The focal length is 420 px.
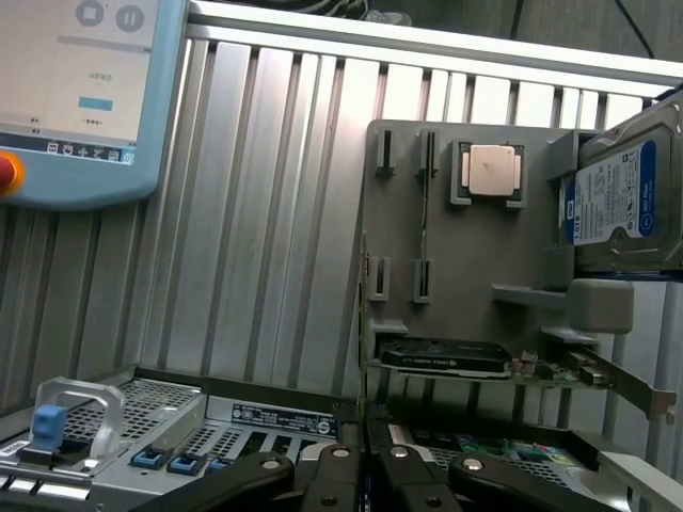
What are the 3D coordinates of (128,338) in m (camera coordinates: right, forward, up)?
(-0.190, 0.374, -0.070)

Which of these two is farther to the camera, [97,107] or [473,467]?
[97,107]

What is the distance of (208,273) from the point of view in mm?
377

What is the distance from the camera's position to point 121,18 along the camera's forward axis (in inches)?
14.09

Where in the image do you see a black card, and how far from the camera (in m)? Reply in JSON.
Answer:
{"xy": [443, 357], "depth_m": 0.288}

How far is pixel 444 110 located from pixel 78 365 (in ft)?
1.312

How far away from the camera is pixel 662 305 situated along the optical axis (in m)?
0.370

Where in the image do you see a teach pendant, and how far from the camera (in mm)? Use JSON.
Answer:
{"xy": [75, 96], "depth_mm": 355}

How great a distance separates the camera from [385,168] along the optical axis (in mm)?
357

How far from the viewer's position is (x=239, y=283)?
0.376 meters

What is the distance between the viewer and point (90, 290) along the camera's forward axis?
1.238 feet

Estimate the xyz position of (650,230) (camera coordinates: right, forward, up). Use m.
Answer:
(0.183, 0.246, 0.018)

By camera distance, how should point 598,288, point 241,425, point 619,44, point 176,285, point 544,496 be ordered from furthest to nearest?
point 619,44 → point 176,285 → point 241,425 → point 598,288 → point 544,496

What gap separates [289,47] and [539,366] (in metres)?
0.341

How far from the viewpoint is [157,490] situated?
0.669 feet

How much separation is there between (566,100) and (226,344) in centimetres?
37.6

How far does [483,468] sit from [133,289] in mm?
356

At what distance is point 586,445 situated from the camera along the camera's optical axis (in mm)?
325

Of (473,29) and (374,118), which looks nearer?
(374,118)

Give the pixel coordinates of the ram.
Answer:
(363, 319)
